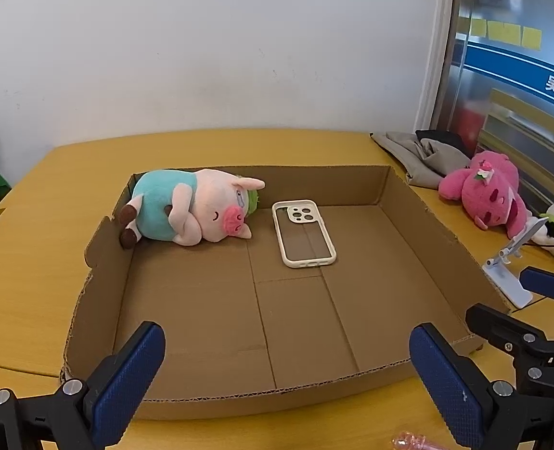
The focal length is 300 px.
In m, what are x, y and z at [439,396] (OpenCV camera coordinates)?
(0.053, 0.056, 0.074)

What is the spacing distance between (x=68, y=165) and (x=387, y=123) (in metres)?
1.037

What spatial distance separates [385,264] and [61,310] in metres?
0.447

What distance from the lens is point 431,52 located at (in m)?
0.821

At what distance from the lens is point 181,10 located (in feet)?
2.087

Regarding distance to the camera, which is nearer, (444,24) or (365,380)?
(365,380)

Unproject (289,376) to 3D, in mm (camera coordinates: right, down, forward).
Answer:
(11, 146, 258)

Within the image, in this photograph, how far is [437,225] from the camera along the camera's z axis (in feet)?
1.222

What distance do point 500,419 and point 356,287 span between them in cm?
31.8

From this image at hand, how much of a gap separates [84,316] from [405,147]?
0.846 metres

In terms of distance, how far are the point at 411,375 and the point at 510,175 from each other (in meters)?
0.588

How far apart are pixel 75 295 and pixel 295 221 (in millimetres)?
345

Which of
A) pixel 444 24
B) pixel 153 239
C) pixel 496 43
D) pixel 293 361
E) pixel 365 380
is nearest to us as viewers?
pixel 365 380

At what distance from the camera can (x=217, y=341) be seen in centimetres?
28.5

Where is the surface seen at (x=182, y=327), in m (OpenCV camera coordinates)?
(-0.104, 0.110, 0.294)

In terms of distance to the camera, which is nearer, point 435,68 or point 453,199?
point 453,199

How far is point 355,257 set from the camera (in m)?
0.410

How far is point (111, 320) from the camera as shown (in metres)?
0.274

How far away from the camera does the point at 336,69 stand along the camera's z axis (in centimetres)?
82.7

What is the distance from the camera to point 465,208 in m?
0.546

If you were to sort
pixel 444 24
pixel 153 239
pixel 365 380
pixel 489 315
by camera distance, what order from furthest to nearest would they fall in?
pixel 444 24 → pixel 153 239 → pixel 365 380 → pixel 489 315

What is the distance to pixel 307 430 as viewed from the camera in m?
0.217

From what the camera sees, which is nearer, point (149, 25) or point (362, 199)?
point (362, 199)
